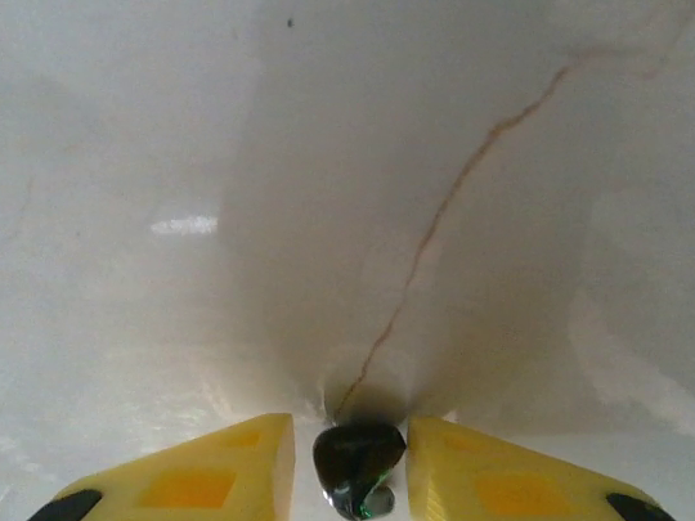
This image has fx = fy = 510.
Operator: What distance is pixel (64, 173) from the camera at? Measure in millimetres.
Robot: Its depth is about 67 mm.
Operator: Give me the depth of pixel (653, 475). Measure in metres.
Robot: About 0.095 m.
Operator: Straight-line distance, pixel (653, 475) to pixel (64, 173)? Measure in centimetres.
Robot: 11.2 cm or so.
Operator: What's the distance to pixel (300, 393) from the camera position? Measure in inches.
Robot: Around 3.6 in.
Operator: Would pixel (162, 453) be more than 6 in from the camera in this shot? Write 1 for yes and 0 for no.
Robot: 0
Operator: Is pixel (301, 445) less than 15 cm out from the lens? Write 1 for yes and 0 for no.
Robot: 1
